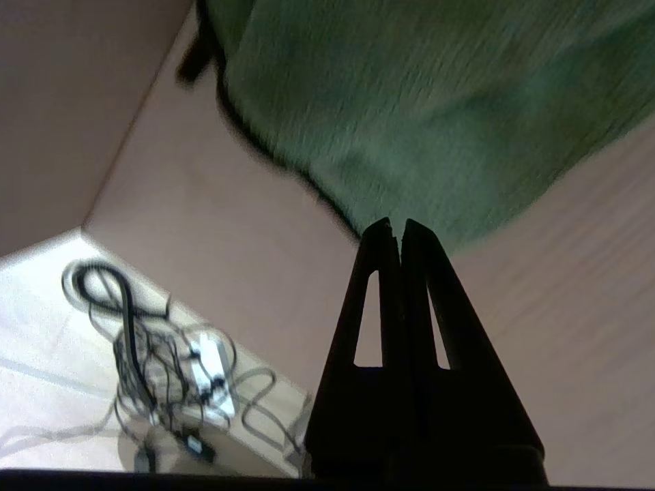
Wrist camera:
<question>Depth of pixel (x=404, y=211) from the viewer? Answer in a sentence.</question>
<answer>It's roughly 18.3 centimetres from the lens.</answer>
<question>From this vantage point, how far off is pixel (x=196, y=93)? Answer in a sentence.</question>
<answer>It's 20.0 centimetres away.</answer>
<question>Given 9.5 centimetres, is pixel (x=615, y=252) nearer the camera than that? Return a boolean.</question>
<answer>false</answer>
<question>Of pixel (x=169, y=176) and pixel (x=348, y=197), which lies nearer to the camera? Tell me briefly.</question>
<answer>Pixel (x=348, y=197), by the look of it.</answer>
